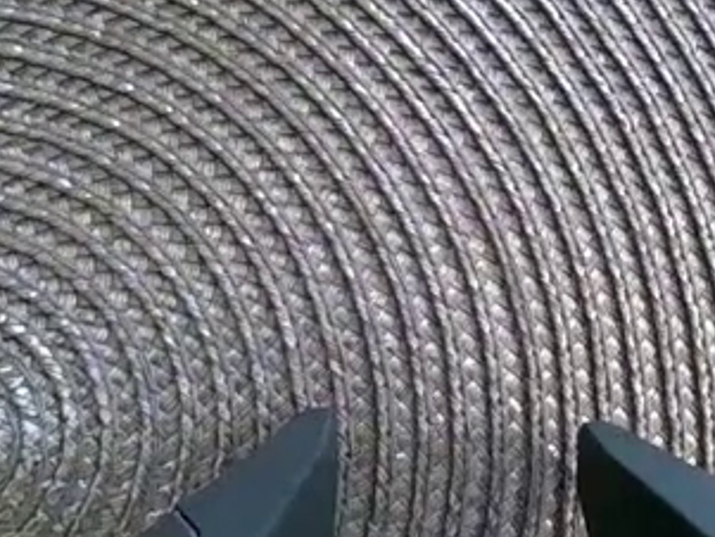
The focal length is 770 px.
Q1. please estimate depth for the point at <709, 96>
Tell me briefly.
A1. 120mm or so.

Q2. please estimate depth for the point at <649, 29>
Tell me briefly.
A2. 123mm or so.

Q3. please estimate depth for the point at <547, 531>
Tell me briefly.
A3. 108mm or so.

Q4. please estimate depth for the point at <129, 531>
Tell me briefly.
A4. 106mm or so.

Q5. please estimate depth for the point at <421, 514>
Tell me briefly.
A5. 107mm or so.

